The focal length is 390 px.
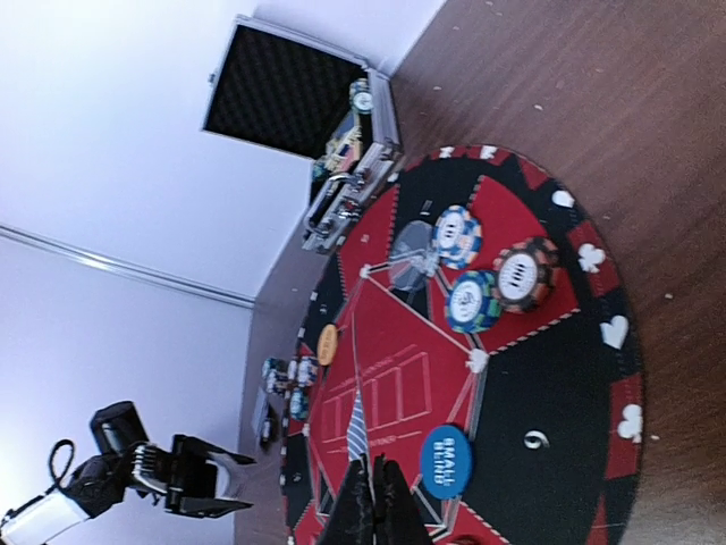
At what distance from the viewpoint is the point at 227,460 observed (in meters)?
0.384

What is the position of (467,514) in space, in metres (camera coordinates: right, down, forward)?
(0.058, 0.143, 0.188)

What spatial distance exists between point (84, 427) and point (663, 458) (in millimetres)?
973

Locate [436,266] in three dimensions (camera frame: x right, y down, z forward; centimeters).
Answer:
(5.2, -0.2, 29.3)

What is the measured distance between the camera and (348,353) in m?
0.390

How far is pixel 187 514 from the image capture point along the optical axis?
13.92 inches

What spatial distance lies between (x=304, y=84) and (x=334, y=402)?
0.446m

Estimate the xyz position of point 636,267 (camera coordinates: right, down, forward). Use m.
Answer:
(0.124, -0.001, 0.148)

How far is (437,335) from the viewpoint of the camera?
0.270 metres

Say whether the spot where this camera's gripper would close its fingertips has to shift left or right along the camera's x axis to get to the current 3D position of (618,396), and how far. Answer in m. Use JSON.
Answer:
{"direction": "right", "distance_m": 0.108}

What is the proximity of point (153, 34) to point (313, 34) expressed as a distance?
256 millimetres

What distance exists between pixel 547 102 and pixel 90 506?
642mm

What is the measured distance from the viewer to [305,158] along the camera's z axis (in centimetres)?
65.1

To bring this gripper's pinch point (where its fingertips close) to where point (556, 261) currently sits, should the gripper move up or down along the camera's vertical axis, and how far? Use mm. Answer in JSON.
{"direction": "up", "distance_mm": 59}

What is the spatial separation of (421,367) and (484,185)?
5.50 inches

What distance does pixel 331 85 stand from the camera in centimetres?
54.1

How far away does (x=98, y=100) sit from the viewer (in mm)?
531

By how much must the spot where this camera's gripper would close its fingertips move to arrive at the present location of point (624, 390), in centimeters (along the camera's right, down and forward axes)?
(10.9, -0.2, 4.4)

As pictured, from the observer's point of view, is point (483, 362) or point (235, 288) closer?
point (483, 362)

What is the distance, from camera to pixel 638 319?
0.465ft

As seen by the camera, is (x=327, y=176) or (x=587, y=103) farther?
(x=327, y=176)

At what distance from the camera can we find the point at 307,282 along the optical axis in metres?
0.596

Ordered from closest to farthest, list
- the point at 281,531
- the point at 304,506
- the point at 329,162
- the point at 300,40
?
the point at 304,506 → the point at 281,531 → the point at 300,40 → the point at 329,162

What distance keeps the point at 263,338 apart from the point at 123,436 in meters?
0.407

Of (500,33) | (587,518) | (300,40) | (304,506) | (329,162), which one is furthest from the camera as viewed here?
(329,162)

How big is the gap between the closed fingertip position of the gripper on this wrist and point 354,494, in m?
0.022

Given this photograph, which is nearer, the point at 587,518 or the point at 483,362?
the point at 587,518
